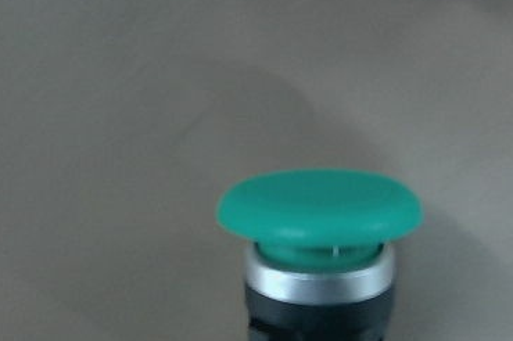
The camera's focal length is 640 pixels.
Length of the green button seen at (311, 218)?

I make the green button seen at (311, 218) about 4.2 cm.

how far away is the green button seen at (311, 218) from the camera in this shot

It's 12.6 cm away.

